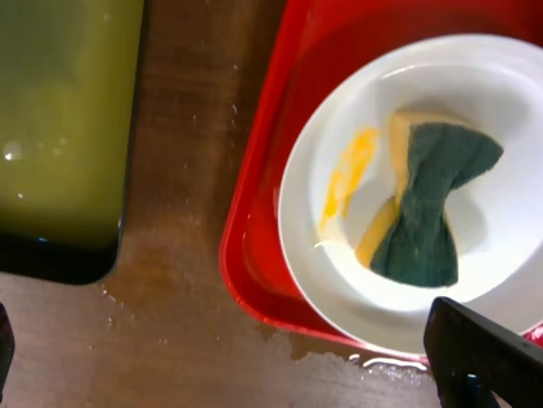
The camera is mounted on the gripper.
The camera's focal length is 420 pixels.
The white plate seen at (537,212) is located 246 mm from the end effector's fingertips.
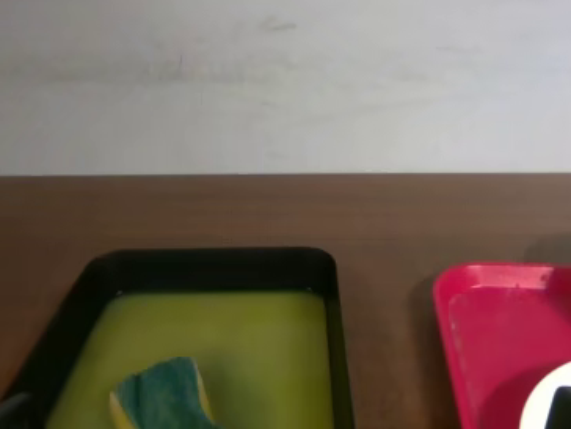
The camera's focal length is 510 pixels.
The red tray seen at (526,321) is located 327 mm from the end effector's fingertips.
